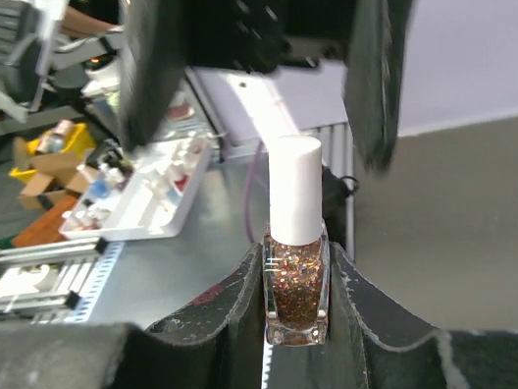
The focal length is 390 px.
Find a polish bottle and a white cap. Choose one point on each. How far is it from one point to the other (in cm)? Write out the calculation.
Polish bottle: pixel (296, 268), depth ≈ 11.6 cm
White cap: pixel (294, 155), depth ≈ 10.3 cm
Difference in the image plane ≈ 3.3 cm
Depth difference = 11.6 - 10.3 = 1.3 cm
Total distance = sqrt(difference in the image plane^2 + depth difference^2) = sqrt(3.3^2 + 1.3^2) = 3.5 cm
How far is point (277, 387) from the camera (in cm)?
49.6
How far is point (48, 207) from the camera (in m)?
2.271
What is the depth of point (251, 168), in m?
0.829
